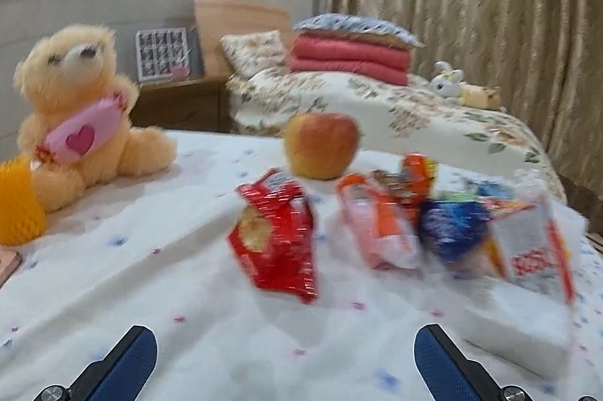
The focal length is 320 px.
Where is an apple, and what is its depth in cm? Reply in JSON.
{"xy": [322, 145], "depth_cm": 34.1}
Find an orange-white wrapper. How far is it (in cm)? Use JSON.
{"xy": [376, 228], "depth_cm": 23.5}
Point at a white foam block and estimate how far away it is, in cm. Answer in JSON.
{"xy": [522, 326], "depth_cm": 14.9}
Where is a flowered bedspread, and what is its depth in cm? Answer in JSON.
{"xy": [246, 389], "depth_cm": 15.1}
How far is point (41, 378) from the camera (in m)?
0.131
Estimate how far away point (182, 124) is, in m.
1.233
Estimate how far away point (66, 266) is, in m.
0.215
